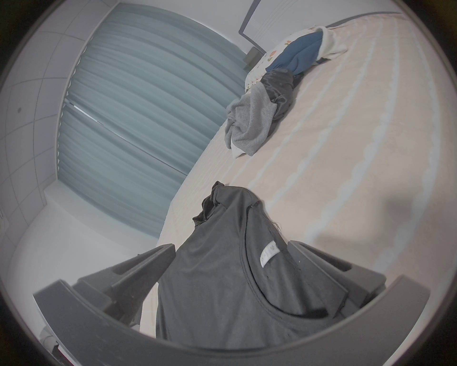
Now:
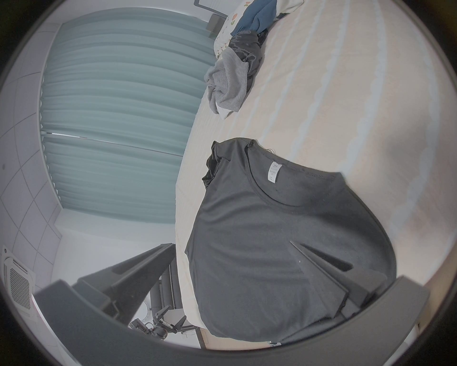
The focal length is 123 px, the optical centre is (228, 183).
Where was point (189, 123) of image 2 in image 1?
[202, 146]
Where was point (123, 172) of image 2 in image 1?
[125, 171]
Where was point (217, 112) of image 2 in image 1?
[230, 148]
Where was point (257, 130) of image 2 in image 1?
[268, 189]
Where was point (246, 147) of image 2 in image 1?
[250, 206]
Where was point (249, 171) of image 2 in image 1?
[246, 238]
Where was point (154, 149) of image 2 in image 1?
[162, 160]
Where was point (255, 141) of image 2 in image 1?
[261, 203]
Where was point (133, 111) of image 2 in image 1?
[153, 118]
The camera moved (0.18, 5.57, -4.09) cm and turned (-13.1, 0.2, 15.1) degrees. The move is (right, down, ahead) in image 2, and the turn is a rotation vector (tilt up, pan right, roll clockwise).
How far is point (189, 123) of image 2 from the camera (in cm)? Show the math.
Same point in image 1: (202, 146)
Lens distortion: too large to triangulate
Depth by eye ≈ 140.2 cm
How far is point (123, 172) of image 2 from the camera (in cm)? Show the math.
Same point in image 1: (125, 171)
Lens distortion: too large to triangulate
Depth by eye ≈ 146.1 cm
